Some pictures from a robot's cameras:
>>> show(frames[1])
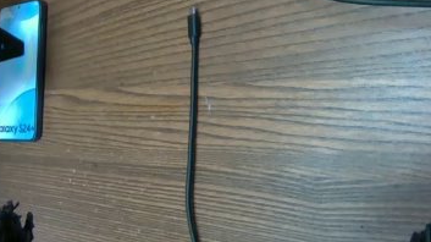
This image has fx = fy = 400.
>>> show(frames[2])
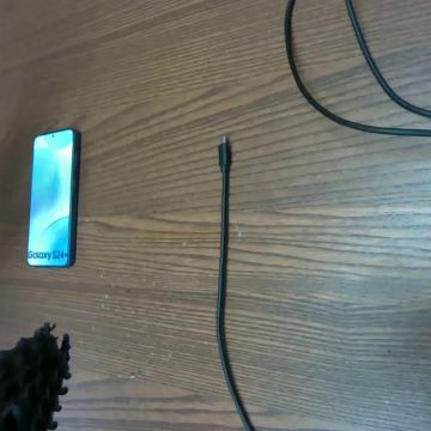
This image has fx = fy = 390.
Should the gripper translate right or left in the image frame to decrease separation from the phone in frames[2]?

Left.

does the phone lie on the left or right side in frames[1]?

Left.

